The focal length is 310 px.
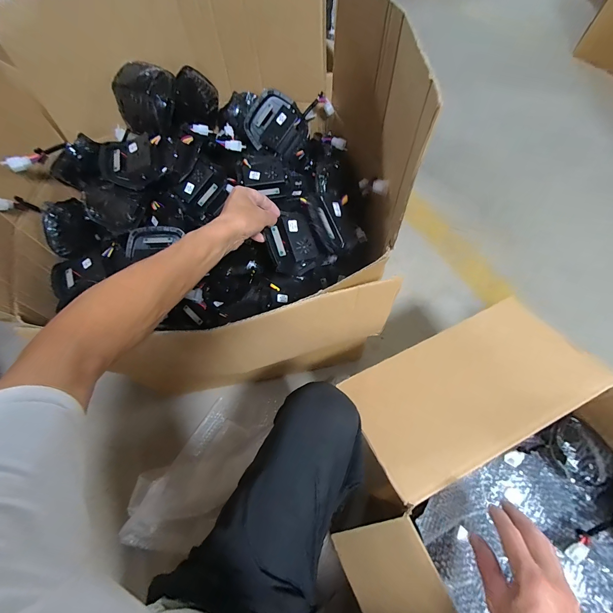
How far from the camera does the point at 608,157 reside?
5.148ft

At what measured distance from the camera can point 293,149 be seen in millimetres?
702

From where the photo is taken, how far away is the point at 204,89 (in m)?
0.673

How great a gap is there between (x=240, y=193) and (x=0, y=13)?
0.523 metres

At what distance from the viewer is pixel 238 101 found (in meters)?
0.694

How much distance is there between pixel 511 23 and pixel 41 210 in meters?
2.607

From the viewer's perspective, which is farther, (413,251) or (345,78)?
(413,251)

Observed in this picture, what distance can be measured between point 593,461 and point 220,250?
0.692 meters

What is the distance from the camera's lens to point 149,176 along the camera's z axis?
23.55 inches

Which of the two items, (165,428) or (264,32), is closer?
(264,32)

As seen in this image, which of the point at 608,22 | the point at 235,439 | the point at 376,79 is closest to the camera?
the point at 376,79

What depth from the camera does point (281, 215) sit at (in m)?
0.565

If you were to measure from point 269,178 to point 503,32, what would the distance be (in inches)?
86.63

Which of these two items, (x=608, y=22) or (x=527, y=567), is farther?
(x=608, y=22)

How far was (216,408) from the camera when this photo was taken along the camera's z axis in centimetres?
89.6

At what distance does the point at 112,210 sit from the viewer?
632mm

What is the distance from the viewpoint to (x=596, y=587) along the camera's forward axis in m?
0.454

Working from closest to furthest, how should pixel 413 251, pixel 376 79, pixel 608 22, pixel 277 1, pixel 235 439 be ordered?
pixel 376 79, pixel 277 1, pixel 235 439, pixel 413 251, pixel 608 22

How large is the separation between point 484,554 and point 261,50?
0.917 m

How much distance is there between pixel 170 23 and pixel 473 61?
201.6 cm

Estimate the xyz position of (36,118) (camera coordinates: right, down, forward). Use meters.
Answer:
(-0.553, -0.384, 0.632)

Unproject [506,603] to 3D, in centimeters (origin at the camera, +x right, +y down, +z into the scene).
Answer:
(20.0, 29.7, 30.8)

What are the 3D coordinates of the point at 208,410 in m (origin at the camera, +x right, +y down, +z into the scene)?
(-0.284, 0.301, 0.896)
